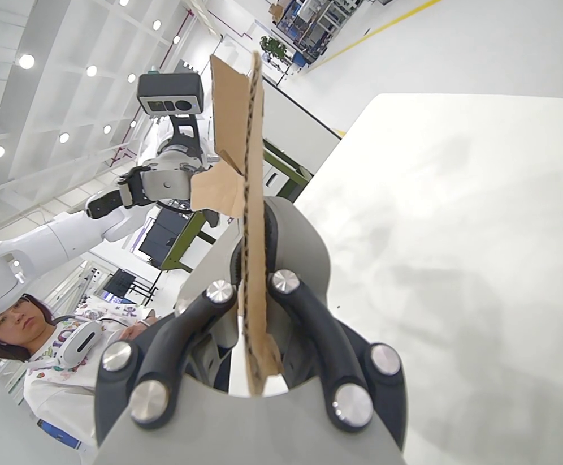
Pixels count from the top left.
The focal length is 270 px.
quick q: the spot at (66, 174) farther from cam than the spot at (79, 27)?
yes
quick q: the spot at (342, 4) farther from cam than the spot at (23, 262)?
yes
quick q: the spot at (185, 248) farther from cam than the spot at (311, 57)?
no
